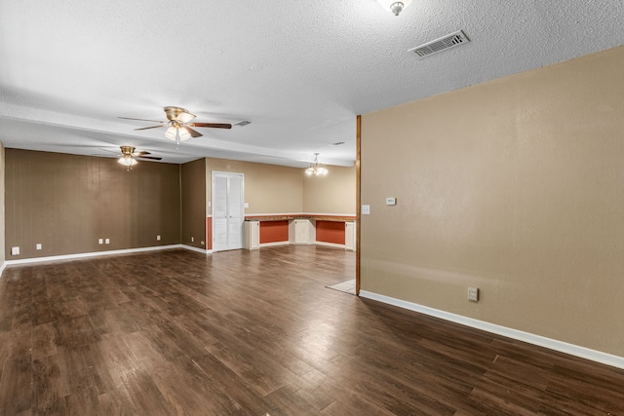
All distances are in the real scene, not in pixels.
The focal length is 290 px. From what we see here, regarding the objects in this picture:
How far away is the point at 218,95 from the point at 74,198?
18.7 feet

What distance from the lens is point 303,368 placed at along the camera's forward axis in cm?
233

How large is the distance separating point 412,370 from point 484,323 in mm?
1260

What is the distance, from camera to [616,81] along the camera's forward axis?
7.86ft

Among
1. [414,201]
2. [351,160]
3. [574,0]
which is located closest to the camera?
[574,0]

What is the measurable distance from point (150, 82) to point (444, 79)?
3.06m

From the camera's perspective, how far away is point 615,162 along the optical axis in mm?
2410

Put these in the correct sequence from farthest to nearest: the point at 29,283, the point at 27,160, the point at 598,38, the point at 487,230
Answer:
1. the point at 27,160
2. the point at 29,283
3. the point at 487,230
4. the point at 598,38

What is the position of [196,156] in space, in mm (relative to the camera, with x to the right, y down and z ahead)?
(-2907, -1300, 7414)

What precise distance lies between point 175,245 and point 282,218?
3205 mm

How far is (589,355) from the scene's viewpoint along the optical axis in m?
2.50

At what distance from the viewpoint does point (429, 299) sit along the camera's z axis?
11.4 ft

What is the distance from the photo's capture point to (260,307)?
3.70 m

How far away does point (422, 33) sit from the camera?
223 cm

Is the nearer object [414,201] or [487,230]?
[487,230]

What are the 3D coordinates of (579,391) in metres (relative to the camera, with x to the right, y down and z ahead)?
(1.88, 1.29, 2.07)

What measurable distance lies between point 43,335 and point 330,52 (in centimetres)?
385

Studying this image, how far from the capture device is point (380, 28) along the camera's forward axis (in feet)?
7.13

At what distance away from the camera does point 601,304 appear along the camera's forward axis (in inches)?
97.3

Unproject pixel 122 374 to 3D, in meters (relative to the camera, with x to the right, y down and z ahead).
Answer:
(-1.45, 1.27, 2.25)

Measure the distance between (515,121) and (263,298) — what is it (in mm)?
3570

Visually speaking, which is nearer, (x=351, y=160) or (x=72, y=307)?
(x=72, y=307)

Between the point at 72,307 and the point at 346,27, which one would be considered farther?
the point at 72,307
